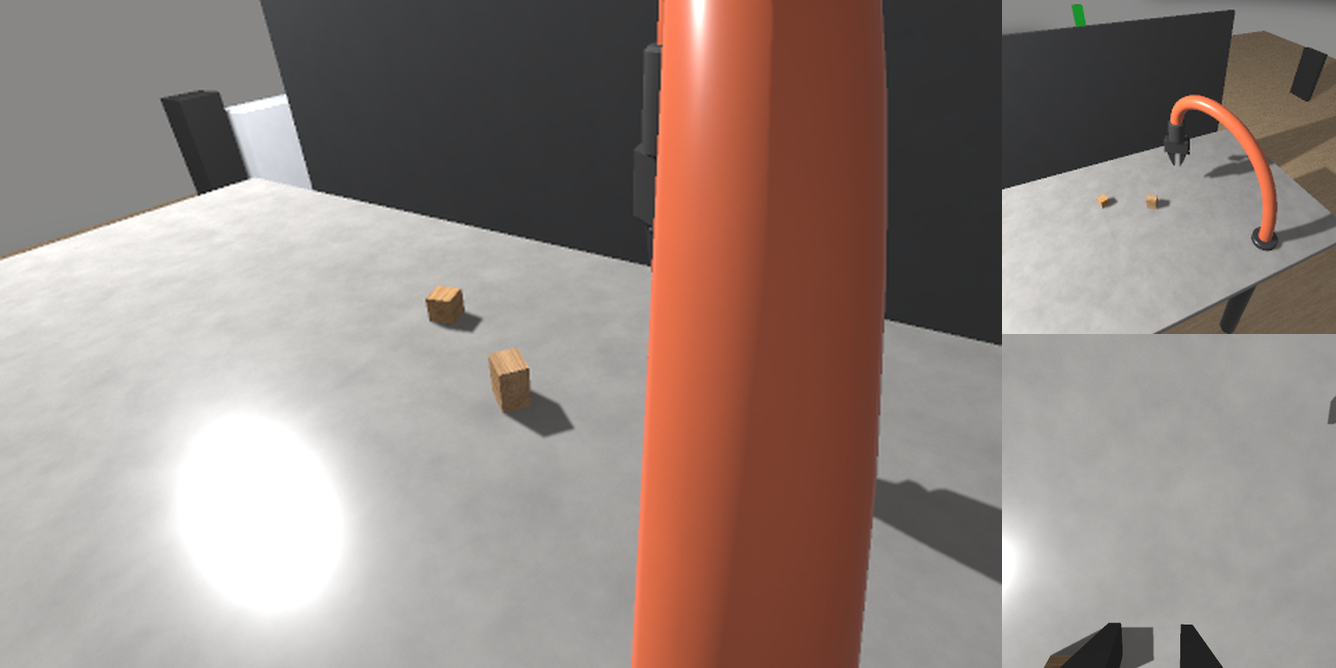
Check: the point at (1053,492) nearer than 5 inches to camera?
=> nope
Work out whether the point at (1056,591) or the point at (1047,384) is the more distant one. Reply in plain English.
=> The point at (1056,591) is more distant.
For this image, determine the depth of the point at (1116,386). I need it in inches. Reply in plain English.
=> Around 7.4 inches.
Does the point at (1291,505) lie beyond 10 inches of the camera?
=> nope
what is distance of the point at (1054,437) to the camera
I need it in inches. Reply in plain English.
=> Its depth is about 7.8 inches.
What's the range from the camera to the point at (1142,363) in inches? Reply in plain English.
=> Estimated at 7.2 inches.
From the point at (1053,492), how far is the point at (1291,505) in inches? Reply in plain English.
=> The distance is about 6.9 inches.
